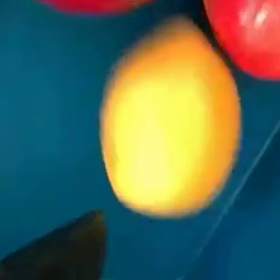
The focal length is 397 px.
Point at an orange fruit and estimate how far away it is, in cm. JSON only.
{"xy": [171, 131], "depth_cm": 15.7}
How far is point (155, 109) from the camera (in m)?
0.156
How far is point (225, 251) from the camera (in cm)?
25.4
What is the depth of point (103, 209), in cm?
23.0
